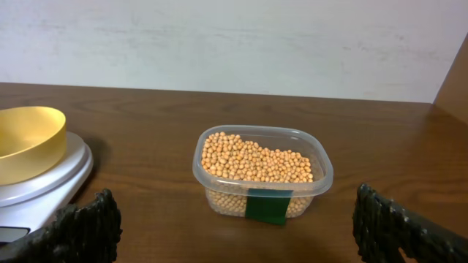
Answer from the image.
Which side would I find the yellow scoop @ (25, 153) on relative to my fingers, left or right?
left
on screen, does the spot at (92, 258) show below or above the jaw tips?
Below
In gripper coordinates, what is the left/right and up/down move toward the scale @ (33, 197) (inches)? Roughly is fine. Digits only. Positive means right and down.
(-9, +4)
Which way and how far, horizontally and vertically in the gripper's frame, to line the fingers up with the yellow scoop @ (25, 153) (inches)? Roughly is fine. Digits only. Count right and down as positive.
(-9, +2)
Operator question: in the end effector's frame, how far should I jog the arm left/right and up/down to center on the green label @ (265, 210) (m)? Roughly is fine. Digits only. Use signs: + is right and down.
(+0.04, +0.13)
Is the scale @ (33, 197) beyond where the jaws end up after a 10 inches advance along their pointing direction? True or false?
False
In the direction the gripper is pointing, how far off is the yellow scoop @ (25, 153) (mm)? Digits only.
141
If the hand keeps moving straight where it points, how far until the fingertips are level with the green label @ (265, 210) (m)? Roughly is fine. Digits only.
0.14
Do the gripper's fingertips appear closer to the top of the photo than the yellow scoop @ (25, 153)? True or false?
False
